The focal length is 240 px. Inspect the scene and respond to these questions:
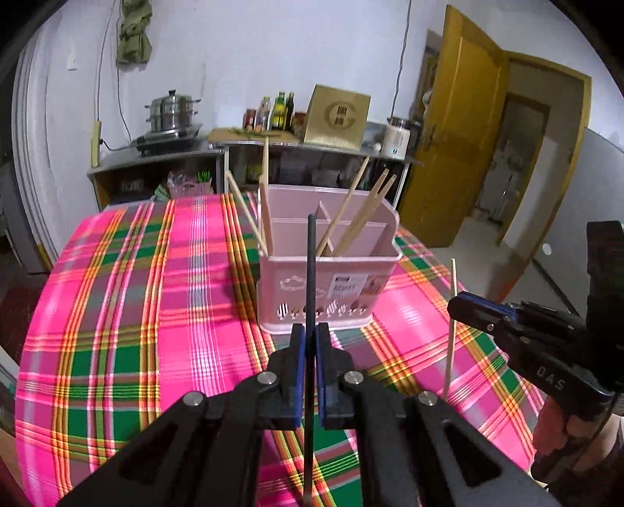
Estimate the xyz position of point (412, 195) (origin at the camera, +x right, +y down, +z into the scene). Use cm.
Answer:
(69.0, -48.2, 143.9)

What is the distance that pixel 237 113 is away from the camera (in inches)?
47.03

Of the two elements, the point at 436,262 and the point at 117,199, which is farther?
the point at 117,199

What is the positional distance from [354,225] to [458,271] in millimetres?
1917

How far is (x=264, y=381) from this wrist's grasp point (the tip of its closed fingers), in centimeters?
5.6

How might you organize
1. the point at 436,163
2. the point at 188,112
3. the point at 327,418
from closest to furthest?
the point at 327,418
the point at 188,112
the point at 436,163

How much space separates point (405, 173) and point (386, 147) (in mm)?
199

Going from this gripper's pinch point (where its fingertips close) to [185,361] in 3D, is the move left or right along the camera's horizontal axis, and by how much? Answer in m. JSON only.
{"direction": "left", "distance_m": 0.132}

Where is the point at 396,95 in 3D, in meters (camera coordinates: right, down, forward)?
(0.628, -1.231, 1.302)

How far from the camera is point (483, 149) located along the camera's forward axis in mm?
1351

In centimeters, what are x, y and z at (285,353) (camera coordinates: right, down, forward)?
(-0.9, 3.5, 9.5)

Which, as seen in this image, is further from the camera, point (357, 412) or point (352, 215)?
point (352, 215)

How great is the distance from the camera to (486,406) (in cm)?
20.8

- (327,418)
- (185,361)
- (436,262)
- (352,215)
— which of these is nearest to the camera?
(327,418)

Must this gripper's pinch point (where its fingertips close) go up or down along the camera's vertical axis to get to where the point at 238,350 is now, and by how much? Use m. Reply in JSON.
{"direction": "down", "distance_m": 0.055}

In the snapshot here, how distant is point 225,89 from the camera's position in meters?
1.07

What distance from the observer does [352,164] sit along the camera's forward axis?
1.42 m

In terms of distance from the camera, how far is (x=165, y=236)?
378mm

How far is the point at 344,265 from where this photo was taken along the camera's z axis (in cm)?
22.5

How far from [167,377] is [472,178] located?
215.9cm

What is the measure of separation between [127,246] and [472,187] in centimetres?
220.9

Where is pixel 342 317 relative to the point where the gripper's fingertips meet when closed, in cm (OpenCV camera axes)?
(4.1, 2.4, 15.2)

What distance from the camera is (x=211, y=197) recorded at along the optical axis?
515mm

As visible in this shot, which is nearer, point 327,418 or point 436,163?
point 327,418

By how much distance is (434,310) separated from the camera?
1.096 feet

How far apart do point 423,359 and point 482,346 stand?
0.13 m

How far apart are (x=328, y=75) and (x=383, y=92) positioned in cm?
41.6
